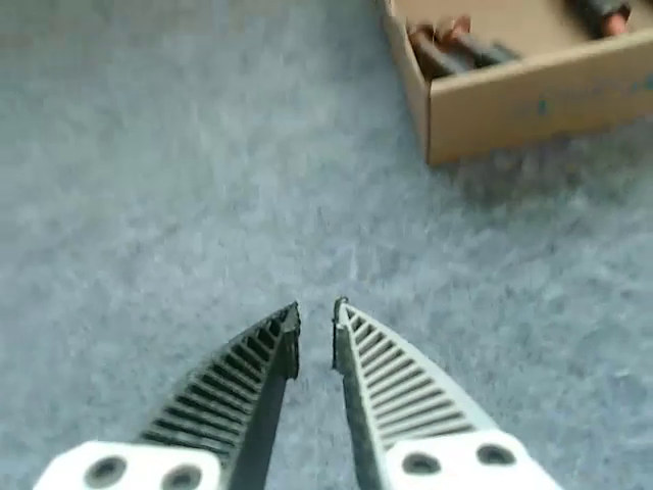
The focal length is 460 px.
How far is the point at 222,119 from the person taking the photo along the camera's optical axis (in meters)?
0.257

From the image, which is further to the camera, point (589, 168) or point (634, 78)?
point (589, 168)

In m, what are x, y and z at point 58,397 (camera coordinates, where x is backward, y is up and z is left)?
(-0.205, -0.068, 0.119)

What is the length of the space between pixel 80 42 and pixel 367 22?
0.195 m

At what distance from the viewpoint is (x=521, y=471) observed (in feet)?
0.236

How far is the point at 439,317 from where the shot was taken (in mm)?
187

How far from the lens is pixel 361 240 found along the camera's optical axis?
209mm

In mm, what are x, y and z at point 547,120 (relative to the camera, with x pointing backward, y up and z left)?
(-198, 53, -95)

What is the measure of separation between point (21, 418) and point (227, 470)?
0.594ft

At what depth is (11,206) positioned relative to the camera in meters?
0.259

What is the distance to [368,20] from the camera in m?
0.269

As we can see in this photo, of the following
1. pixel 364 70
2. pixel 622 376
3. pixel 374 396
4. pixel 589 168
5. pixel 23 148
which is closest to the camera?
pixel 374 396

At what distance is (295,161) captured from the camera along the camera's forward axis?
0.235 meters

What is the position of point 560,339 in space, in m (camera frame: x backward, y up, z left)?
(-0.175, -0.036, -0.089)

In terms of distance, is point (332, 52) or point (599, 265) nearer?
point (599, 265)

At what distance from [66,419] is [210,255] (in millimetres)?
93

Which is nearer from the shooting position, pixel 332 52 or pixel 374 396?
pixel 374 396

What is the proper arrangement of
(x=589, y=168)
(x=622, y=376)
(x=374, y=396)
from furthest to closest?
(x=589, y=168) → (x=622, y=376) → (x=374, y=396)

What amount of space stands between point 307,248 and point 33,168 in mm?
178

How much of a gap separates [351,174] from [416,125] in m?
0.039

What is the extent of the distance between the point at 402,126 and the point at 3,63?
284 millimetres

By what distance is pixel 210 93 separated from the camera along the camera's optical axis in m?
0.267

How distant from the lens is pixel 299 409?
183 millimetres
